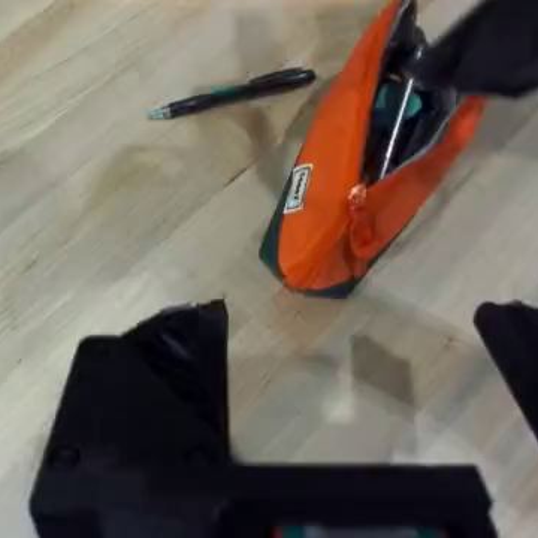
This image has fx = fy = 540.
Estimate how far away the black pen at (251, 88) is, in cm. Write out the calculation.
Actual size ≈ 14.4 cm
Edge pixels: (149, 114), (314, 73)
Size in pixels = √((314 - 149)² + (114 - 73)²) = 170 px
Distance = focal length · actual size / size in pixels = 540 · 14.4 / 170 = 45.7 cm
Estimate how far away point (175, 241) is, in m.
0.427
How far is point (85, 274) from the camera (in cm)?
41.7
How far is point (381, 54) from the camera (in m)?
0.369
